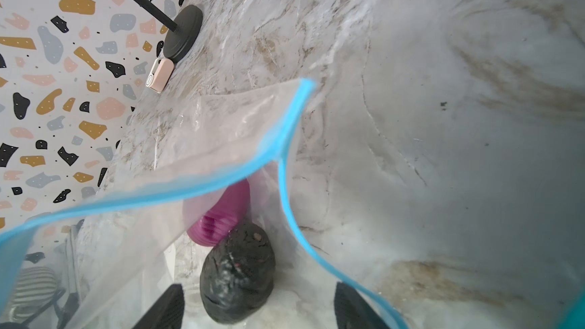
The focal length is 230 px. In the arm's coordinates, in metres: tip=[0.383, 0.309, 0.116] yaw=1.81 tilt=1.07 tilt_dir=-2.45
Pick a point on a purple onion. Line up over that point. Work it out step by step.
Purple onion: at (221, 214)
Spot straight below the gripper: (340, 287)
Offset right in the picture: about -0.087 m
Offset up in the picture: about 0.056 m
Picture right, in the arm's axes = (cos(yaw), sin(yaw)) = (cos(1.81), sin(1.81)) = (-0.237, 0.972)
Picture up, in the arm's axes = (-sin(yaw), cos(yaw)) = (-0.972, -0.237)
Move = offset right * picture right + offset up * picture up = -0.087 * (-0.237, 0.972) + 0.056 * (-0.972, -0.237) = (-0.034, -0.098) m
Target = tip + move = (0.383, 0.309) + (-0.034, -0.098) = (0.349, 0.211) m
Distance to move = sqrt((-0.034)^2 + (-0.098)^2) = 0.104 m
Lined up to begin with (within 0.02 m)? 0.104 >= 0.02, so no
